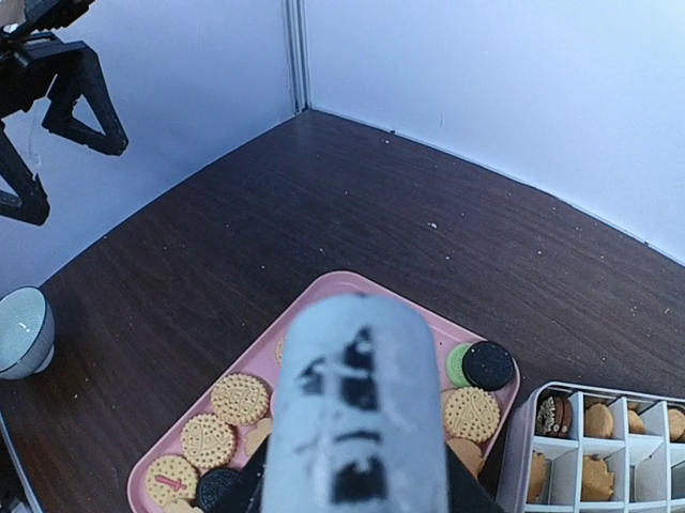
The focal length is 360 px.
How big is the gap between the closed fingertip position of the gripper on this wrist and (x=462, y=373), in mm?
223

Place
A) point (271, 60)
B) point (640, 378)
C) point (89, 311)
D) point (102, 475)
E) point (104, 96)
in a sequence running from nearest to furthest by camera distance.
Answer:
point (104, 96), point (102, 475), point (640, 378), point (89, 311), point (271, 60)

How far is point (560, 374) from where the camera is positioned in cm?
29.3

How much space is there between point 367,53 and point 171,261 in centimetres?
46.6

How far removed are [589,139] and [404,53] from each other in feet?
1.051

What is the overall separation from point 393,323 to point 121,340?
348 mm

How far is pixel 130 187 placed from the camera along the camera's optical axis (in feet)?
1.629

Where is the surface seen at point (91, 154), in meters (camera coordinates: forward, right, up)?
(0.415, -0.365, 0.142)

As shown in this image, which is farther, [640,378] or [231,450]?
[640,378]

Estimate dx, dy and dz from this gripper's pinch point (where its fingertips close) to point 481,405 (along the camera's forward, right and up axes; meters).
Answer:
(0.168, 0.105, -0.067)

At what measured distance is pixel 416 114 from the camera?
0.591 metres

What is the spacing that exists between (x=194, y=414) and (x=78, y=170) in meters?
0.385

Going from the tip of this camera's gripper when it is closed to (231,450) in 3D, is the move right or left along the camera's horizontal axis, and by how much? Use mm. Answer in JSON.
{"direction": "left", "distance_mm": 93}

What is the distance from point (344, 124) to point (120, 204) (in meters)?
0.411

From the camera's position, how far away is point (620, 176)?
41.8 centimetres

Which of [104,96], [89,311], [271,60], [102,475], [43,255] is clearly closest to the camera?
[104,96]

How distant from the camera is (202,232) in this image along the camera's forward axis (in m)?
0.438

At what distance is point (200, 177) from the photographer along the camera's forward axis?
52.5 centimetres

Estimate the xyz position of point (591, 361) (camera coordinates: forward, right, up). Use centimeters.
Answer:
(29.9, 24.6, -10.9)

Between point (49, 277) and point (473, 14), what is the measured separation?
0.736 metres

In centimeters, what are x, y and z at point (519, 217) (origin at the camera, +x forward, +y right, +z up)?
(45.0, 23.1, 4.9)

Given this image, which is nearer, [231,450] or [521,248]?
[231,450]

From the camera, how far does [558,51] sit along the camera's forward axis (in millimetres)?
379

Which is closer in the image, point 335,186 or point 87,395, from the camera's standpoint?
point 87,395

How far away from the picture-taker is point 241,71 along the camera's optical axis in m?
0.575

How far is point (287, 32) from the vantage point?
1.990ft

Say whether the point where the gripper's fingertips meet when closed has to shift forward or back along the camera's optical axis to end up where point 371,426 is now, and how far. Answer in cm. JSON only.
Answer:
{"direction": "back", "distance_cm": 2.1}
